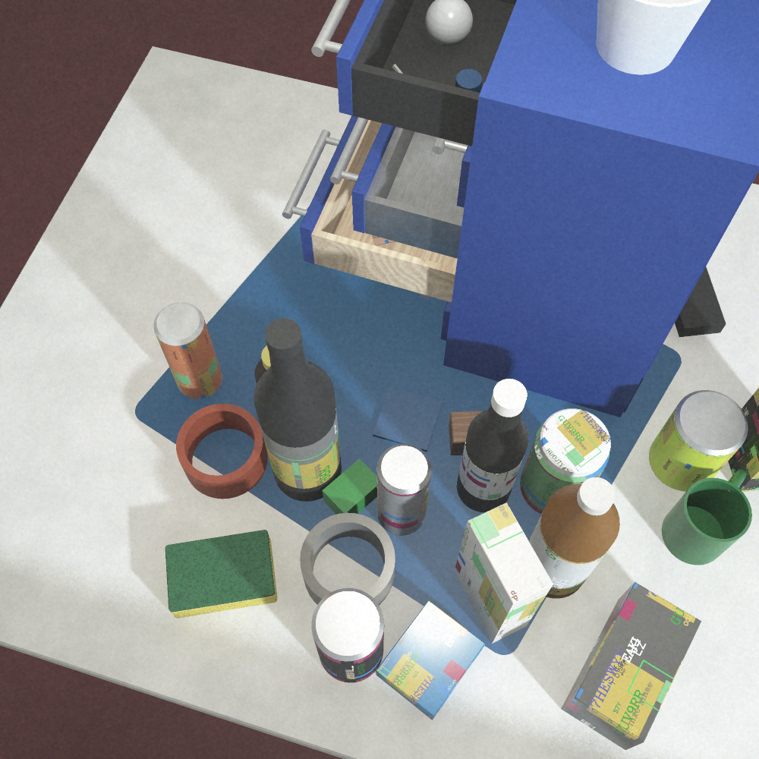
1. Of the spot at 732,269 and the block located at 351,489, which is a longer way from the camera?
Out of the spot at 732,269 and the block located at 351,489, the one further from the camera is the spot at 732,269.
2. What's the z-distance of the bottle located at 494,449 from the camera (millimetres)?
As far as I can tell, the bottle located at 494,449 is 870 millimetres from the camera.
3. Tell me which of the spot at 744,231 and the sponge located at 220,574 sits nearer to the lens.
Weighing the spot at 744,231 against the sponge located at 220,574 for camera distance, the nearer is the sponge located at 220,574.
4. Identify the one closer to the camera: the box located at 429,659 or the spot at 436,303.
In this photo, of the box located at 429,659 and the spot at 436,303, the one closer to the camera is the box located at 429,659.
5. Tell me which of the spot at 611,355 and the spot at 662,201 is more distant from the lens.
Between the spot at 611,355 and the spot at 662,201, the more distant from the lens is the spot at 611,355.
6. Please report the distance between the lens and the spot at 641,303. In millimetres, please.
The range from the camera to the spot at 641,303 is 861 millimetres.
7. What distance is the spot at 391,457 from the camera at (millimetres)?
The range from the camera to the spot at 391,457 is 891 millimetres.
